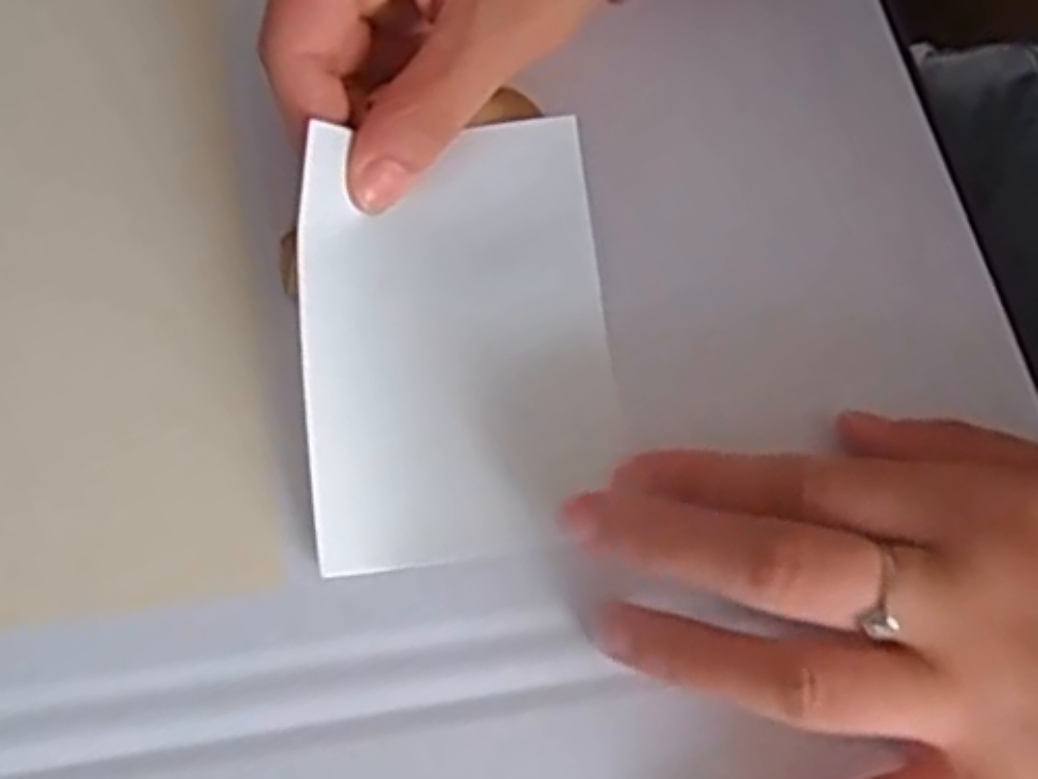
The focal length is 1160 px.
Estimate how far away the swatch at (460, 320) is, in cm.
28.5
